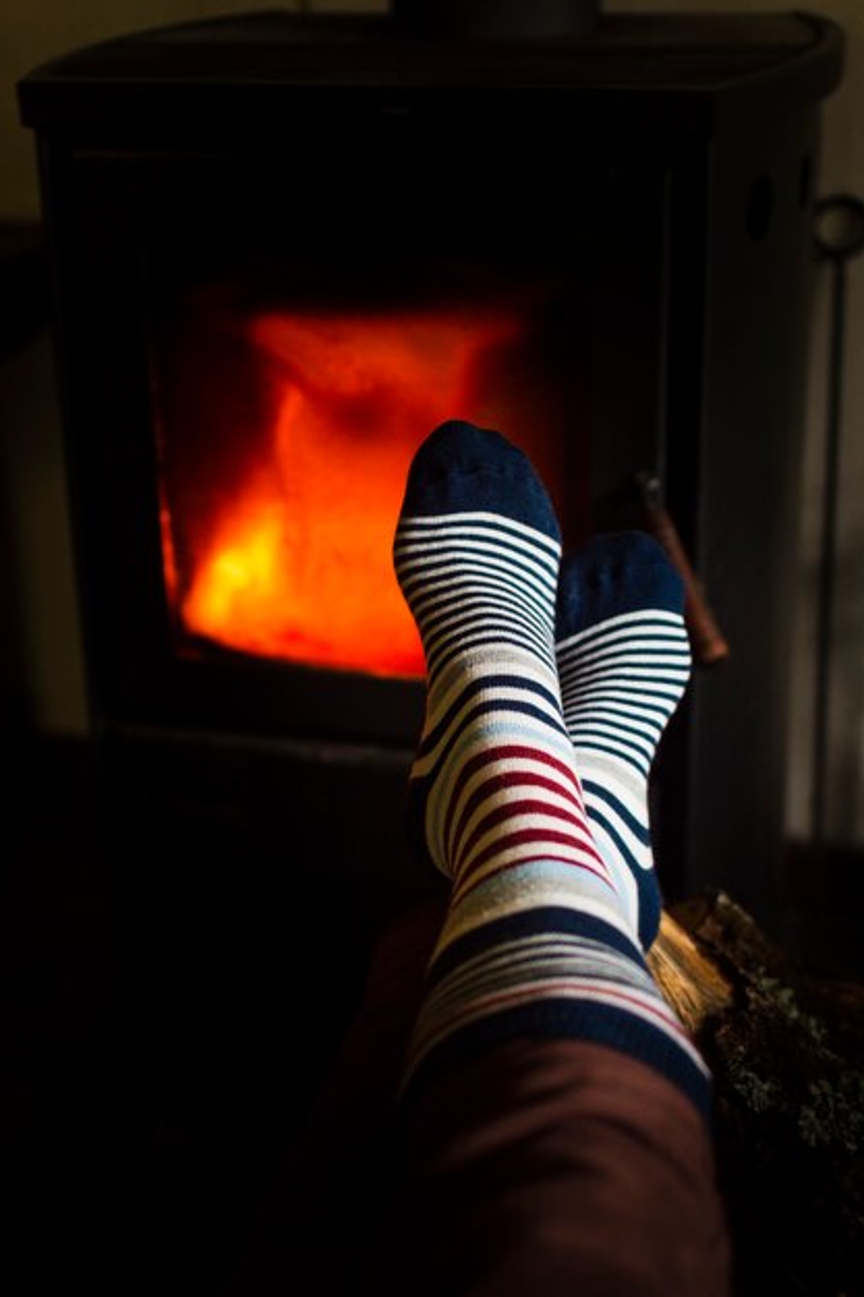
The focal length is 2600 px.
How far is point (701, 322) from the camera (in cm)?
146.9
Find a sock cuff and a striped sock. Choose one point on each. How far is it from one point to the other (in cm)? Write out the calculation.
Sock cuff: at (566, 1026), depth ≈ 99.2 cm
Striped sock: at (512, 784), depth ≈ 113.7 cm
Gap across the image ≈ 8.7 cm
Depth gap = 113.7 - 99.2 = 14.5 cm
Total distance = sqrt(gap across the image^2 + depth gap^2) = sqrt(8.7^2 + 14.5^2) = 16.9 cm
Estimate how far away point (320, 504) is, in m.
1.593
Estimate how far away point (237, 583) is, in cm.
164.7
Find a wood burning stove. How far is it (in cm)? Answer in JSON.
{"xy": [400, 320], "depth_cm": 153.7}
